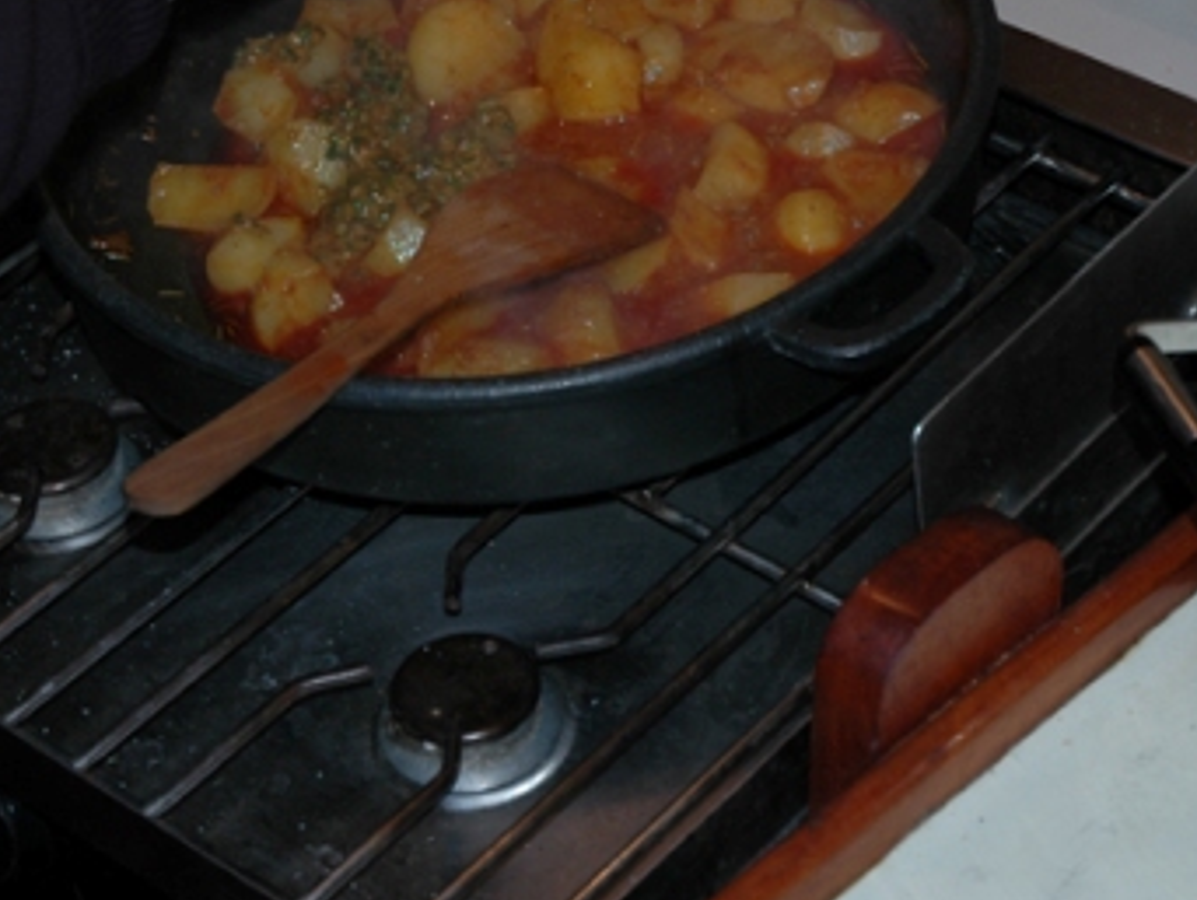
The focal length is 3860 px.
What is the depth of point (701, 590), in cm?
156.7
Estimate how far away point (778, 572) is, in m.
1.546
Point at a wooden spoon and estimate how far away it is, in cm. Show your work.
Pixel: (435, 278)
Edge pixels: (134, 502), (603, 187)
Apparent size = sqrt((603 - 134)^2 + (502 - 187)^2) = 565 px
Real size ≈ 22.9 cm
Depth = focal length * real size / apparent size = 3860 * 22.9 / 565 = 156.4 cm
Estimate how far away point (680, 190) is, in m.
1.682
